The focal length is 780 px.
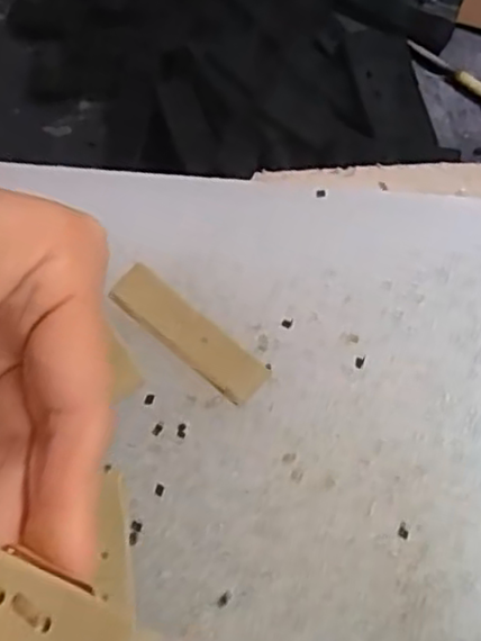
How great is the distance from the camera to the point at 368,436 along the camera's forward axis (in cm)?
25.6

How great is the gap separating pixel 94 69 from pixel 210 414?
18.0 centimetres

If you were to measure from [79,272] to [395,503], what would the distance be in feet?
0.44

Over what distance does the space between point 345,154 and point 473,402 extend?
0.383ft

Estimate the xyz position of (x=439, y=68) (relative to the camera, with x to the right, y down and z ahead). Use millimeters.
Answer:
(93, -118, 349)

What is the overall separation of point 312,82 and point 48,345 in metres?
0.22

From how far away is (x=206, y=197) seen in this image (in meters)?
0.28

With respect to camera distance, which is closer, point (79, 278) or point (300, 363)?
point (79, 278)

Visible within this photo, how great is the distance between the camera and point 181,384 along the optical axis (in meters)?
0.26

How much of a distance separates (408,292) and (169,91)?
0.14m

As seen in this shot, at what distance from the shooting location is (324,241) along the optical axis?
0.28 metres

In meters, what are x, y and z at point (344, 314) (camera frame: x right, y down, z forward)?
(0.037, -0.003, 0.271)

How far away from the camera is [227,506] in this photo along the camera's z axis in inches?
9.96

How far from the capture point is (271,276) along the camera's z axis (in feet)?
0.90

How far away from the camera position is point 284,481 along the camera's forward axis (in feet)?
0.83

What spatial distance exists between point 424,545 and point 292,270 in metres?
0.10

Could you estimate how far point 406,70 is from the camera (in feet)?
1.13

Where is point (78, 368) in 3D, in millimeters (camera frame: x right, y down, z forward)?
(-33, 9, 165)

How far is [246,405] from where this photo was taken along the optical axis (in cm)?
25.8

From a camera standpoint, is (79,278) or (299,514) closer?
(79,278)
